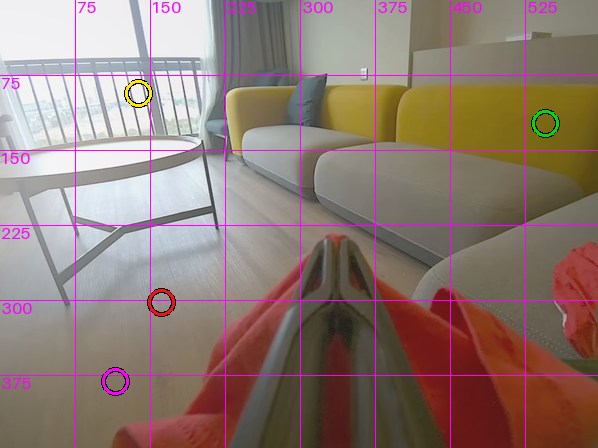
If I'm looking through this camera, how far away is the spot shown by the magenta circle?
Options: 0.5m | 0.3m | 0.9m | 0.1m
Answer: 0.9m
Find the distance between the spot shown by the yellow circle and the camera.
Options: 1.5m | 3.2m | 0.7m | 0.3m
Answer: 3.2m
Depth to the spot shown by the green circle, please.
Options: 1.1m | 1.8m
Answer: 1.1m
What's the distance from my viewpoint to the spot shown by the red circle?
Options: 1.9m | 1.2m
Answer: 1.2m
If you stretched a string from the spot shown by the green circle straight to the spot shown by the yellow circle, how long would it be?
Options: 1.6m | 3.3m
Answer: 3.3m
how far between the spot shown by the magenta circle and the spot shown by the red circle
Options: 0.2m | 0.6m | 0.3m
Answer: 0.3m
